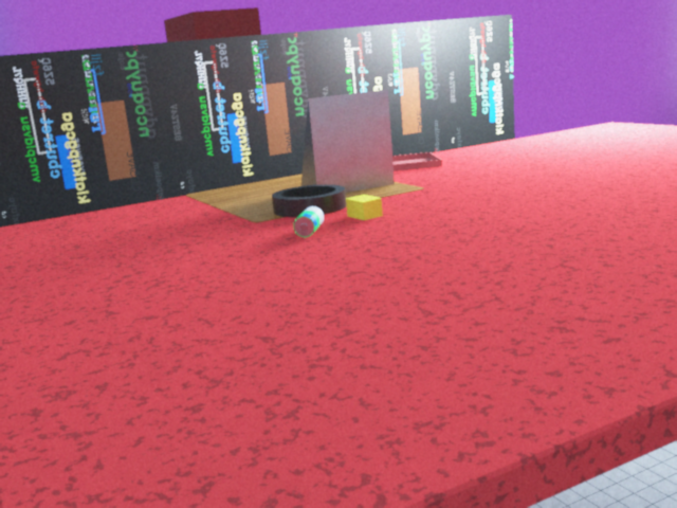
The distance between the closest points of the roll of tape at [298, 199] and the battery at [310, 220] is 5.7 cm.
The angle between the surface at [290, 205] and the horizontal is 90°.
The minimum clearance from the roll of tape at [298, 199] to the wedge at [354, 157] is 3.0 cm.
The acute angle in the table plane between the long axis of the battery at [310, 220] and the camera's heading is 12°.
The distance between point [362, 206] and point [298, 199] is 9.2 cm.
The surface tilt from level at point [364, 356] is 0°.
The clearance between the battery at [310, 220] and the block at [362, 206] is 5.0 cm.
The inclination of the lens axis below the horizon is 15°.
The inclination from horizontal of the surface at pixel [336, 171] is 90°.
